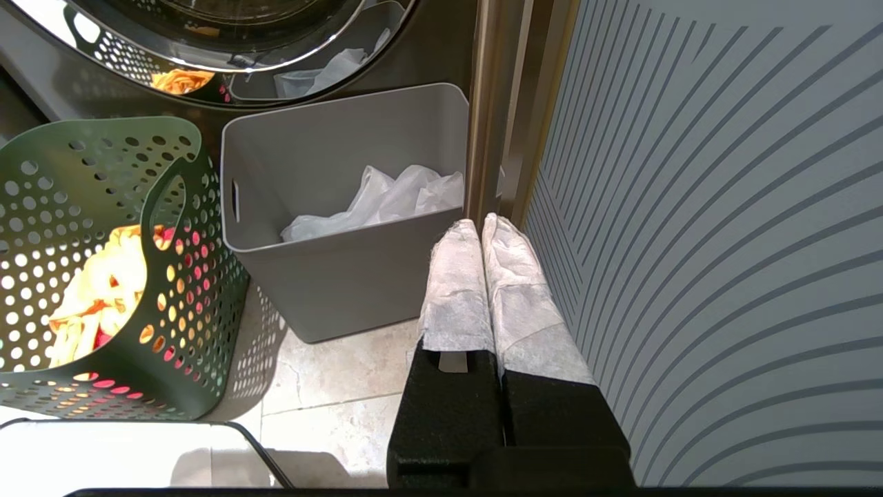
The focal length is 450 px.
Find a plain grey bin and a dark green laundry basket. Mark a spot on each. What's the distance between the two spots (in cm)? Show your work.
Plain grey bin: at (344, 277), depth ≈ 61.6 cm
Dark green laundry basket: at (83, 159), depth ≈ 67.4 cm
Difference across the image ≈ 45.0 cm
Depth difference = 67.4 − 61.6 = 5.8 cm
Straight-line distance = √(difference across the image² + depth difference²) = √(45.0² + 5.8²) = 45.4 cm
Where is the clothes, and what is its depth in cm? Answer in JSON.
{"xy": [96, 297], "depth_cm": 61.8}
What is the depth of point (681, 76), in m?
0.203
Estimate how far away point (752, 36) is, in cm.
16.2
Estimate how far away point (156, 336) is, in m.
0.511
